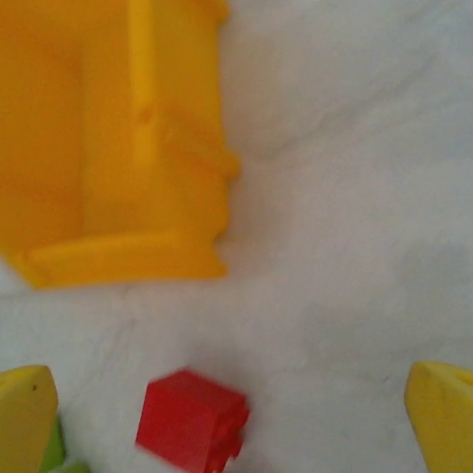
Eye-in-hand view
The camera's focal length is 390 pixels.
Input: If the goal is alignment with the red lego at (x=192, y=419), is the correct sideways move for the gripper right or left?
Output: left
Input: If the robot picked up the red lego at (x=192, y=419), would it need to carry it left or right to reach the orange bin at (x=80, y=138)?
Output: left
Input: In the image, should the orange bin at (x=80, y=138) move up or down to reach the red lego at (x=192, y=419)?
Output: down
Input: Assess: does a 3 cm forward motion of the gripper take the fingertips past the red lego at (x=192, y=419)? Return a boolean.
Output: false
